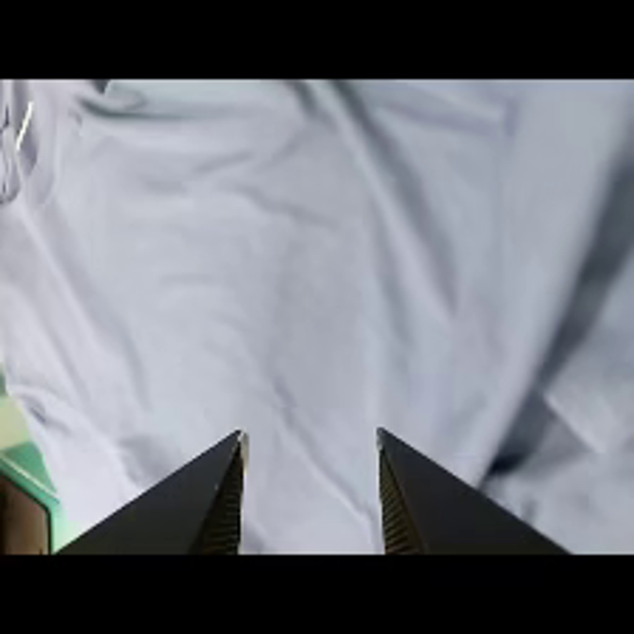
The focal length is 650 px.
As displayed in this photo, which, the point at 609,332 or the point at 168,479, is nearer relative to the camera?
the point at 168,479

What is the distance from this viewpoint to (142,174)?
430mm

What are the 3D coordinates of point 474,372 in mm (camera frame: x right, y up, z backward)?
(97, -10, -317)

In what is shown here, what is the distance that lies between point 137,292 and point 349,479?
201mm

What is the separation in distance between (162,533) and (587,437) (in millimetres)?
241

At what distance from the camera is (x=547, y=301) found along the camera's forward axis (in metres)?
0.287

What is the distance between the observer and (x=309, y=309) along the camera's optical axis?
1.213 ft

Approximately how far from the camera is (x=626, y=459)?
28.3 centimetres

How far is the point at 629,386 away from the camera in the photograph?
0.902 feet

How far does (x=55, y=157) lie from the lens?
489 mm

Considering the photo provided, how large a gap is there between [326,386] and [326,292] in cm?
5.5

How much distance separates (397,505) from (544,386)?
0.188m

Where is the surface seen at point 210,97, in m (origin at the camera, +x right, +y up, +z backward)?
(-0.037, 0.147, -0.374)

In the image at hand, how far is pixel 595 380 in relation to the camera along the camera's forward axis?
283 millimetres

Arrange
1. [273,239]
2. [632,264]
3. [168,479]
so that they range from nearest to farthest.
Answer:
1. [168,479]
2. [632,264]
3. [273,239]

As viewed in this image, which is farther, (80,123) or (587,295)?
(80,123)

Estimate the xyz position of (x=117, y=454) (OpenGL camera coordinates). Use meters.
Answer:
(-0.131, -0.085, -0.538)

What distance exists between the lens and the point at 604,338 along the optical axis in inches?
10.88

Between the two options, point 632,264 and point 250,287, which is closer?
point 632,264

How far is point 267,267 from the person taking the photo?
382 mm

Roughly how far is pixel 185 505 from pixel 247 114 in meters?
0.288

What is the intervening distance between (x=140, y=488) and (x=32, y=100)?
1.024ft

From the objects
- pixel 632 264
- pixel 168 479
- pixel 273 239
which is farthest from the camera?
pixel 273 239
